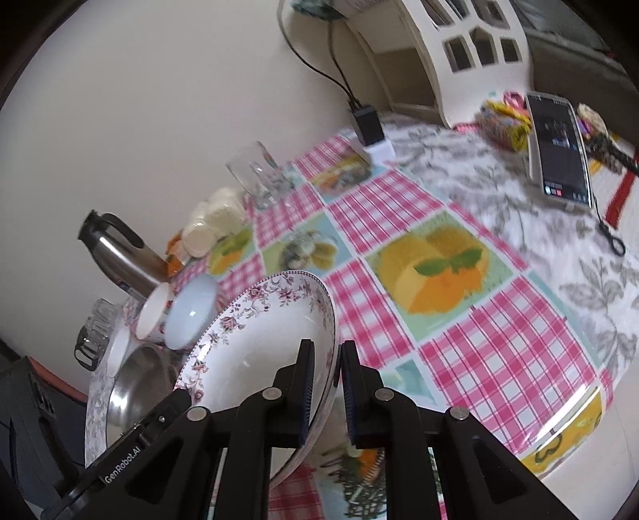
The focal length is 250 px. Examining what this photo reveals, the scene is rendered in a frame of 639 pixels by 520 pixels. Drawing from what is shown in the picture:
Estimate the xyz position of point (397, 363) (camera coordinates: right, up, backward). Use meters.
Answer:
(0.060, -0.067, -0.189)

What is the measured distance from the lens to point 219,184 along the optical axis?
567 millimetres

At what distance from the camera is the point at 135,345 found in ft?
1.151

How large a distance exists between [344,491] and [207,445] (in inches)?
5.91

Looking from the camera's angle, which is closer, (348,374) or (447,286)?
(348,374)

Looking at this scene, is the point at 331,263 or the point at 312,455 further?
the point at 331,263

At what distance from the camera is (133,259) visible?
0.431 m

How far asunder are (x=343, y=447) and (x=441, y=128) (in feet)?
1.659

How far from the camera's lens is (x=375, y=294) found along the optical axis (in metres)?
0.237

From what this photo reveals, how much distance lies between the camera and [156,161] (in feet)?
1.526

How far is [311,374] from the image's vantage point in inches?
3.87

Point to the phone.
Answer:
[559,147]

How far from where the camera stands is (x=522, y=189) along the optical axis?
0.210m

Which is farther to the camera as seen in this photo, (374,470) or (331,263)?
(331,263)

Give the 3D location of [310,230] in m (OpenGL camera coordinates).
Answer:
(-0.019, 0.073, -0.343)

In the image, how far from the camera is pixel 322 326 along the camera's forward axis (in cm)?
16.3

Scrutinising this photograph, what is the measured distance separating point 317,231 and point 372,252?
0.326ft

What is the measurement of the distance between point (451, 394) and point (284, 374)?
0.435ft
